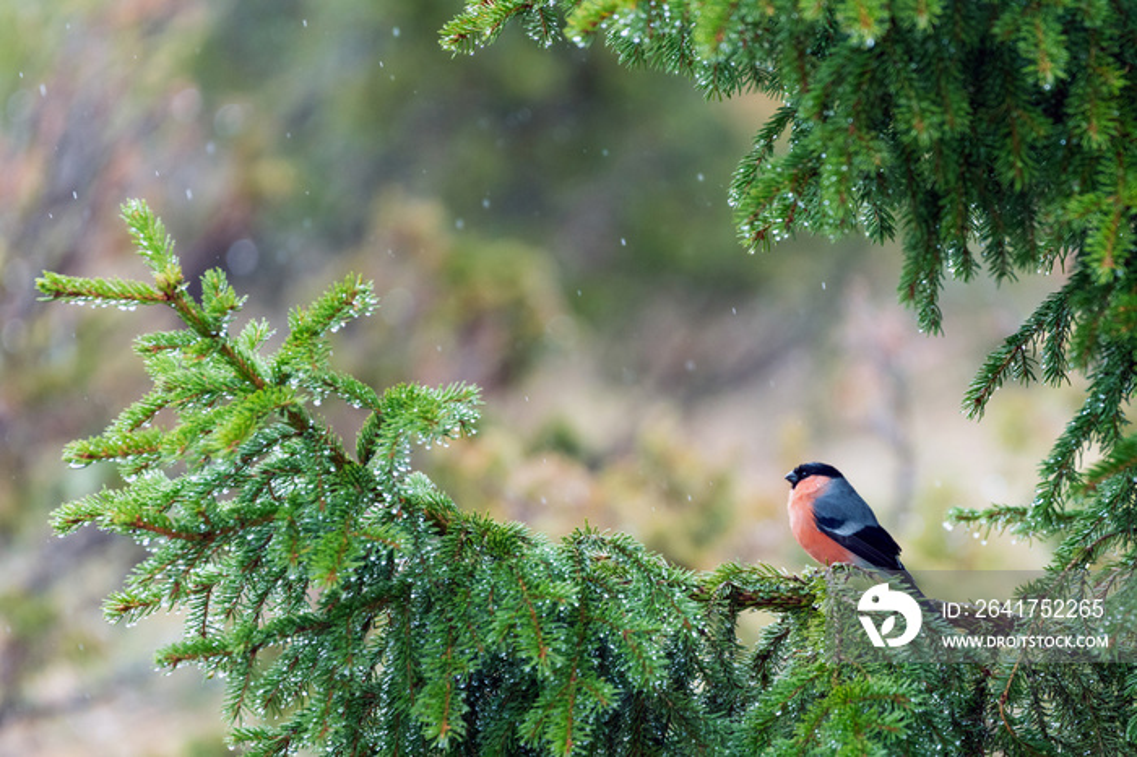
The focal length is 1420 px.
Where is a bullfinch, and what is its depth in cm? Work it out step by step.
Position in the image: (838, 522)
Opposite edges: (788, 473), (921, 595)
Apparent span = √((921 − 788)² + (595 − 473)²) = 180 px
Real span ≈ 14.5 cm
Distance = focal length × real span / apparent span = 1420 × 14.5 / 180 = 114.4 cm
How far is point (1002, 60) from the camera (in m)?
0.744
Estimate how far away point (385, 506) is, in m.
0.793
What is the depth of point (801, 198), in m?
0.791
